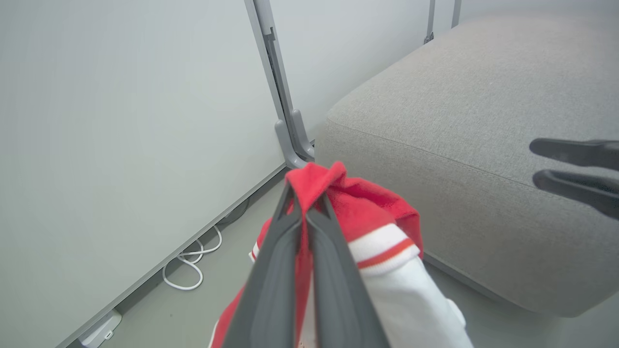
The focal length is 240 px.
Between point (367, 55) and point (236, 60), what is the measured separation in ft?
2.04

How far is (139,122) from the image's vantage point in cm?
49.4

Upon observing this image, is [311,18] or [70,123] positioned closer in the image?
[70,123]

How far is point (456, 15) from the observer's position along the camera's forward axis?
1207mm

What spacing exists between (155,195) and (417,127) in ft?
1.98

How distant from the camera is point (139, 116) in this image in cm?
49.1

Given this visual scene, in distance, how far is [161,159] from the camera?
55.2 centimetres

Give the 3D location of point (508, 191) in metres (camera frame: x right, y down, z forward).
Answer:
(0.270, 0.033, 0.309)

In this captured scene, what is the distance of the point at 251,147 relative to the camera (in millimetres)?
735

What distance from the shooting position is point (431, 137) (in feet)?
1.27

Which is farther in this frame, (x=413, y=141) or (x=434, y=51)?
(x=434, y=51)

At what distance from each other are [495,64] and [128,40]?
0.76 metres

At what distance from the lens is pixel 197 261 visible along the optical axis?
0.70m

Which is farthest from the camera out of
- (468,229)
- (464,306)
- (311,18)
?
(311,18)

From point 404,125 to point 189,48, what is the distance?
1.608 ft

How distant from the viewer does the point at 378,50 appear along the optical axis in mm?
1041

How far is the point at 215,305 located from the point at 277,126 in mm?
542

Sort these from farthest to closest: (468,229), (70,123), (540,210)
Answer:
(70,123) → (468,229) → (540,210)

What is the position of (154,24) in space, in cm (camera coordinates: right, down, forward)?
(-31.2, -28.7, 45.9)

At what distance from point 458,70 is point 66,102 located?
0.78m

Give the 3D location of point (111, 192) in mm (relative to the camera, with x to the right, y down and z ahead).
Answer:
(-431, 56, 498)

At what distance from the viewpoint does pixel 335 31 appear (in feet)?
2.69

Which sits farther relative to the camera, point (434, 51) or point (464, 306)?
point (434, 51)
